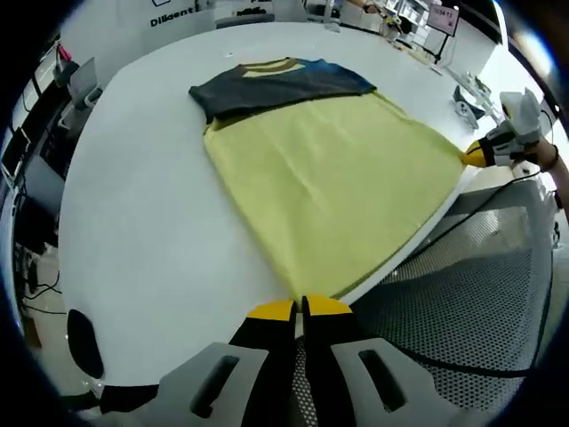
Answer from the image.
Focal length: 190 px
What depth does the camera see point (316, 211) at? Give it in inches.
6.4
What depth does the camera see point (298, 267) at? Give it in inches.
5.5
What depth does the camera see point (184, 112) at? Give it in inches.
8.0
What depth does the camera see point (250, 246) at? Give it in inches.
5.4
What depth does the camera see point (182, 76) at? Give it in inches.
10.4
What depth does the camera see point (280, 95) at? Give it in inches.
8.8
